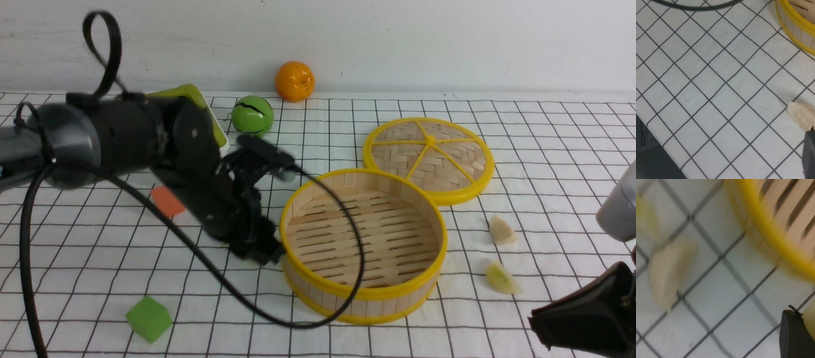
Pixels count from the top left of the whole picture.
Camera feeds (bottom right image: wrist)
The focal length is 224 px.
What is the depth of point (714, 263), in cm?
19.1
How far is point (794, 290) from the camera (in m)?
0.20
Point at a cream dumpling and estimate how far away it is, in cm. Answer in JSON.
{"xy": [669, 273], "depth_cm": 17.8}
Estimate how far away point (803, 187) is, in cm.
15.1
